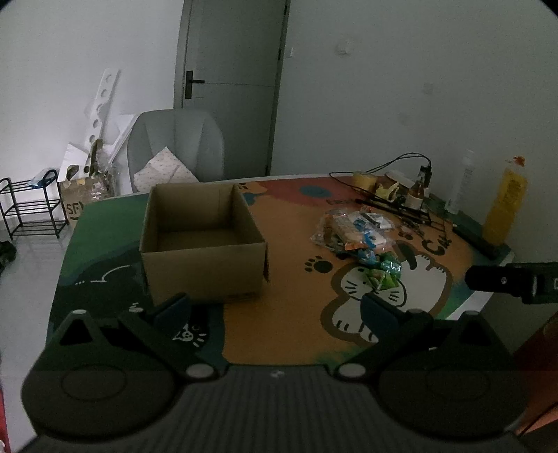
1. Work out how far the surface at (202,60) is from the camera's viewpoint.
About 159.9 centimetres.
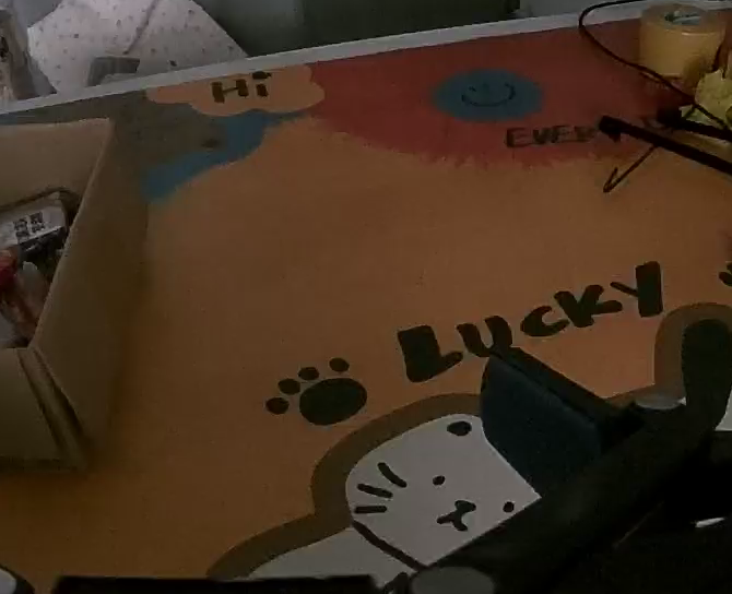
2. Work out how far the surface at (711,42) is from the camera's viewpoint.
About 63.1 centimetres.
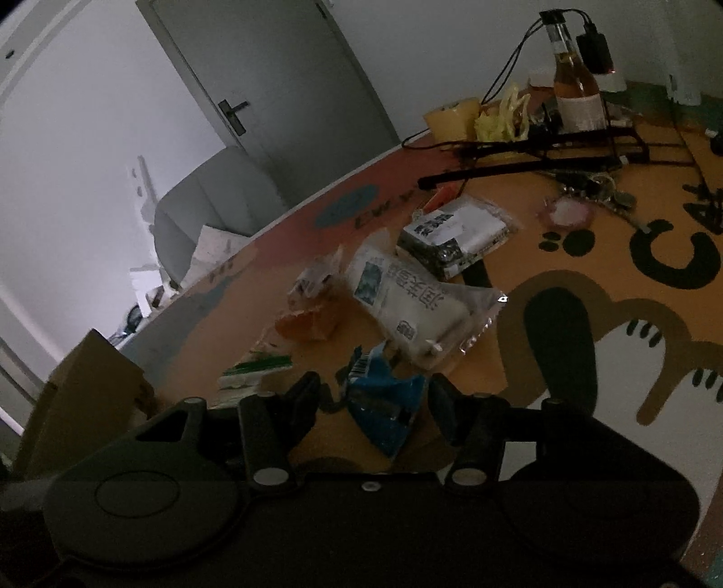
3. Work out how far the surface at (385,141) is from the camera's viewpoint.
About 184.2 centimetres.
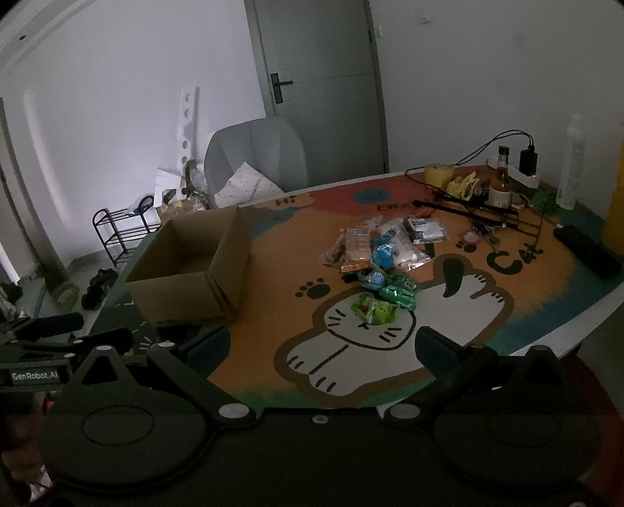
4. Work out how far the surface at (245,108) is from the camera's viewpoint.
About 183.5 centimetres.
